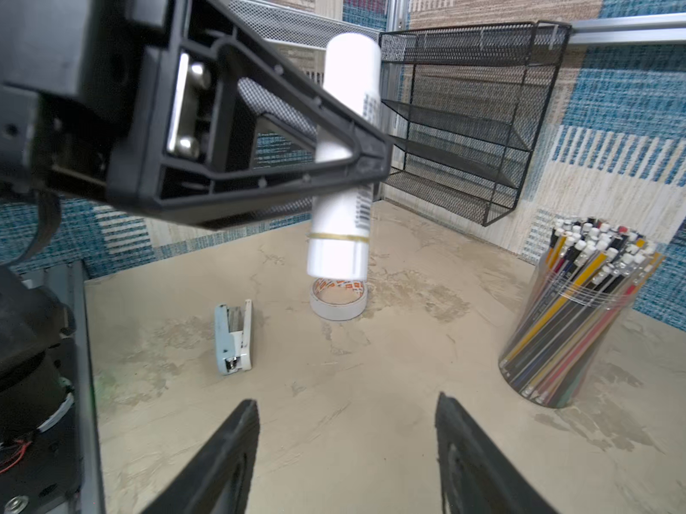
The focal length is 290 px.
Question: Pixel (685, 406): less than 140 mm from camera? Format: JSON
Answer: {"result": false}

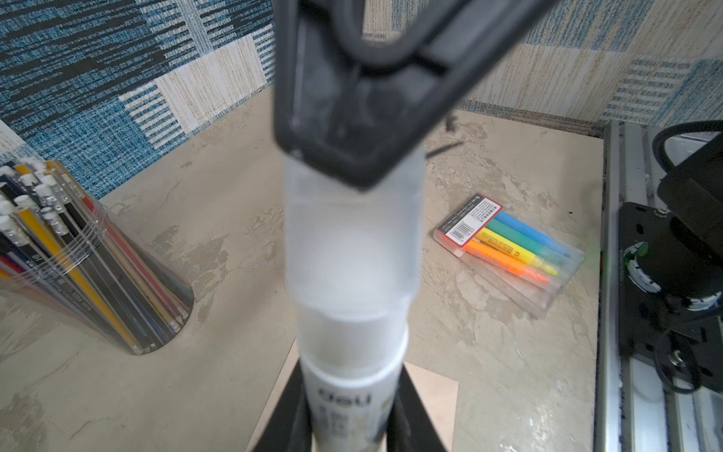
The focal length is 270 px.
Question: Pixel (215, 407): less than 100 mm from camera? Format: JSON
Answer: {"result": false}

